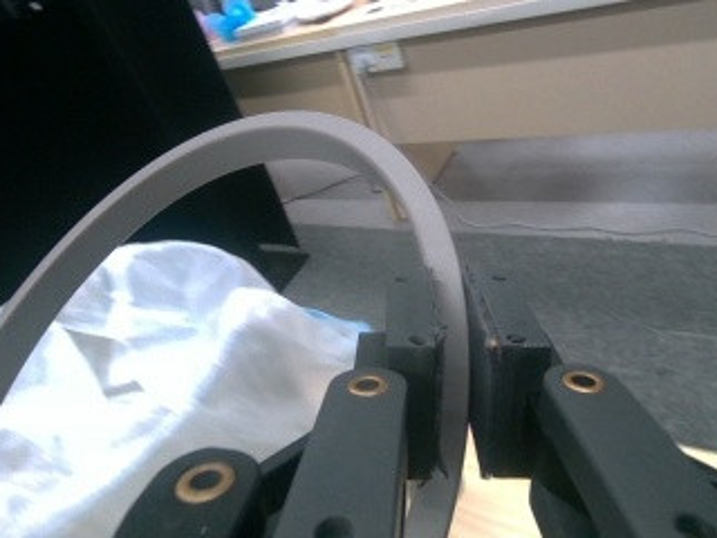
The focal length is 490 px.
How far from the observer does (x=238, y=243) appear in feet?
5.845

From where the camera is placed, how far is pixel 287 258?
192.5 cm

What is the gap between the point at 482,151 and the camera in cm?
214.8

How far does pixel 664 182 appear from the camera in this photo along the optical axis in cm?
160.0

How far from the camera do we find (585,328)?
1.246m

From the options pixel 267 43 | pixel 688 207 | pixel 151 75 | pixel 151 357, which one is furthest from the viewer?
pixel 267 43

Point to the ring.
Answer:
(205,169)

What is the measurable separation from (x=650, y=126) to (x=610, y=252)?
377 millimetres

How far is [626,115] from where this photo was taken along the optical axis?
1.287 metres

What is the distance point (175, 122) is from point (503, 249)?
107.2 centimetres

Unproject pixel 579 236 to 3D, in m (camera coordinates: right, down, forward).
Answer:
(0.718, -0.106, 1.528)

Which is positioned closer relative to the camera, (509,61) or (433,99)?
(509,61)

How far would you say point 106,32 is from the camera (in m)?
1.244

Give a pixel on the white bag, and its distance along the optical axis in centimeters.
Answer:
(151, 370), 33.7 centimeters

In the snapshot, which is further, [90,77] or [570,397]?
[90,77]

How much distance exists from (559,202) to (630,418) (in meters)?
1.797

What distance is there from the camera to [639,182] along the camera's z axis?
64.73 inches

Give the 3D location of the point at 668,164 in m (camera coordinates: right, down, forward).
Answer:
(1.121, -0.377, 1.663)

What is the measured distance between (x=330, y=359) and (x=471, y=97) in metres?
1.365
